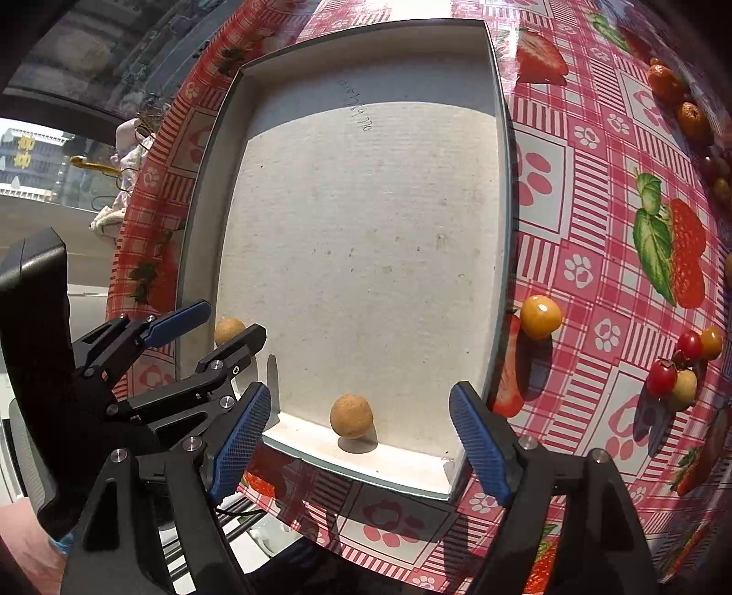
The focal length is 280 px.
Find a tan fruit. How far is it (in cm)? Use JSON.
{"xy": [352, 418], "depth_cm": 14.2}
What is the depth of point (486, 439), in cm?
7.6
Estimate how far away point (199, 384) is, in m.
0.111
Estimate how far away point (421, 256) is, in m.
0.145
